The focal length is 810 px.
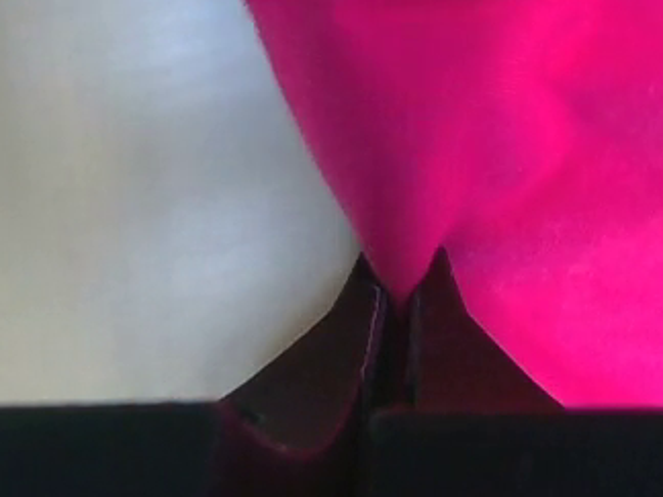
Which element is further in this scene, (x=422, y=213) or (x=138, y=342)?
(x=138, y=342)

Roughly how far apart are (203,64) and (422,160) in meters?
0.04

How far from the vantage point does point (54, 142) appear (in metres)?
0.16

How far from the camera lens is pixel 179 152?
0.512ft

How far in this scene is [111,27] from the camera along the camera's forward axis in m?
0.15

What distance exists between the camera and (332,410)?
8.0 centimetres

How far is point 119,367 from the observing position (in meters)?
0.18

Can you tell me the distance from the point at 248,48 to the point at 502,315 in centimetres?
6.8

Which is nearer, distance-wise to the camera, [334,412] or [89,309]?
[334,412]

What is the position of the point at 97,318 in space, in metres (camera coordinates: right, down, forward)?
(-0.047, 0.014, 0.175)

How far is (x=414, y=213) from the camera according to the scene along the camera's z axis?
0.445 ft

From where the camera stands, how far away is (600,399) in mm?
160

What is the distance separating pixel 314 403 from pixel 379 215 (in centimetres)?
5.8

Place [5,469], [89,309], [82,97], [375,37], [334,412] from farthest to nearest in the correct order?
1. [89,309]
2. [82,97]
3. [375,37]
4. [334,412]
5. [5,469]

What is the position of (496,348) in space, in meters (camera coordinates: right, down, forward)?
(0.020, 0.012, 0.096)

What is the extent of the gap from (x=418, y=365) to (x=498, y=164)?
0.05 m

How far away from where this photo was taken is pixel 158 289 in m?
0.17

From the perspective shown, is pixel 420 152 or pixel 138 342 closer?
pixel 420 152

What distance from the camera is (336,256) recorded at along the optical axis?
163 mm

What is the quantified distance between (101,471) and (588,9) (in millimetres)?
114

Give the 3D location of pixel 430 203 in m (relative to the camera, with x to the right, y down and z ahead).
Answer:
(0.017, -0.008, 0.136)

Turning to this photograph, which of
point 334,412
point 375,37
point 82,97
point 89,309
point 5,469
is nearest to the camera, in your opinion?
point 5,469
